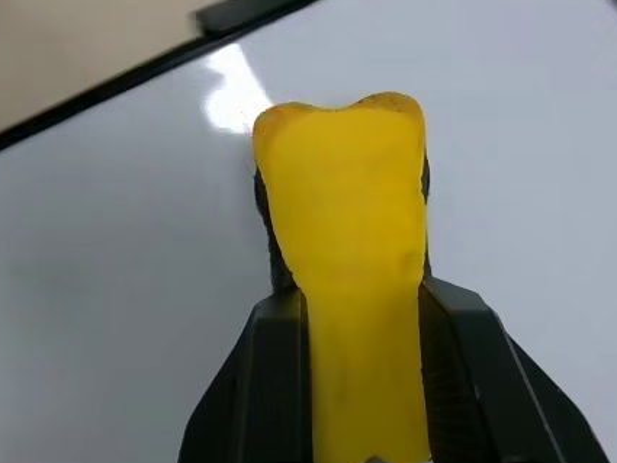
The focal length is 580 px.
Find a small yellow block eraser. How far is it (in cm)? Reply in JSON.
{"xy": [338, 169], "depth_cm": 10.5}
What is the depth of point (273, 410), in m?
0.07
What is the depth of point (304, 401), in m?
0.07
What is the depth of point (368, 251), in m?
0.10
